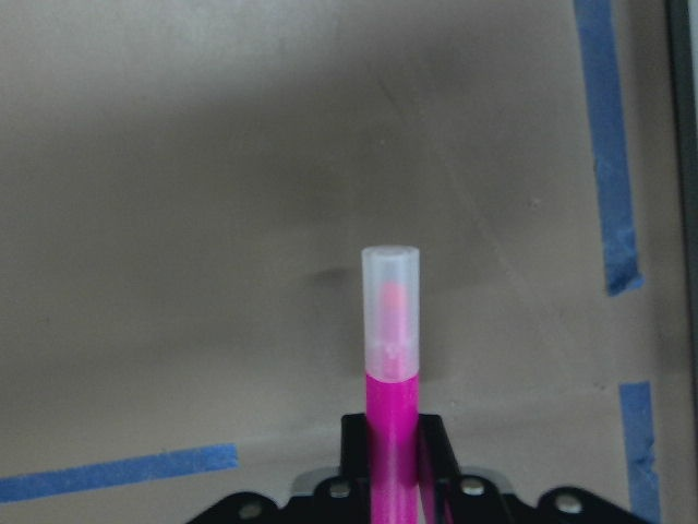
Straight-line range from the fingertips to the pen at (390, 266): 60 millimeters.
